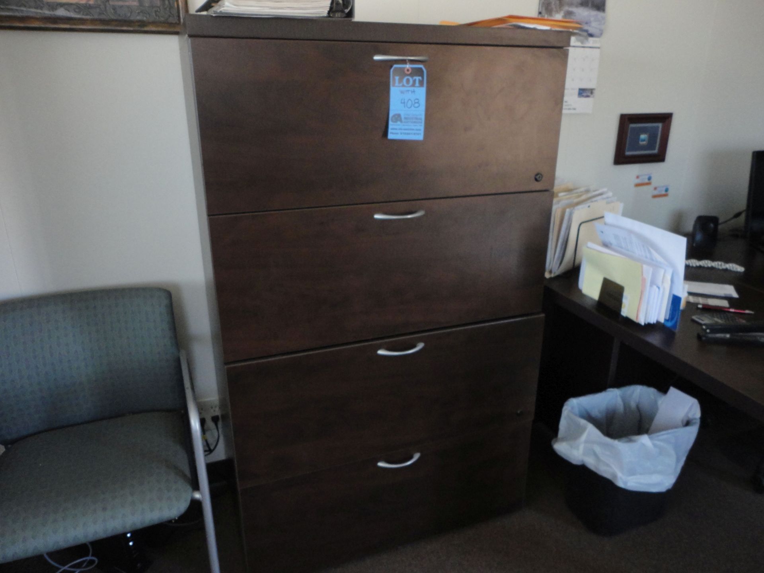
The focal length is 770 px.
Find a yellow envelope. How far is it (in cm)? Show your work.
Location: (616, 274)
Edges: (583, 254), (642, 313)
Size in the image = √((642 − 583)² + (313 − 254)²) = 83 px
Actual size ≈ 20.6 cm
Depth = focal length × actual size / size in the image = 770 × 20.6 / 83 = 191.1 cm
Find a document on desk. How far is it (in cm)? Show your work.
Location: (651, 254)
Edges: (606, 212), (682, 296)
Size in the image = √((682 − 606)² + (296 − 212)²) = 113 px
Actual size ≈ 26.7 cm
Depth = focal length × actual size / size in the image = 770 × 26.7 / 113 = 181.9 cm
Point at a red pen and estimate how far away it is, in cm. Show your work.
Location: (724, 308)
Edges: (697, 305), (753, 312)
Size in the image = √((753 − 697)² + (312 − 305)²) = 56 px
Actual size ≈ 13.9 cm
Depth = focal length × actual size / size in the image = 770 × 13.9 / 56 = 191.1 cm
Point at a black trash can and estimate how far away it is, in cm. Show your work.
Location: (624, 455)
Edges: (583, 522), (671, 389)
Size in the image = √((671 − 583)² + (522 − 389)²) = 159 px
Actual size ≈ 43.3 cm
Depth = focal length × actual size / size in the image = 770 × 43.3 / 159 = 209.7 cm
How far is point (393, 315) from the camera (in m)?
1.80
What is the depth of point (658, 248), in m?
1.81
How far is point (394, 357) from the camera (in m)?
1.84
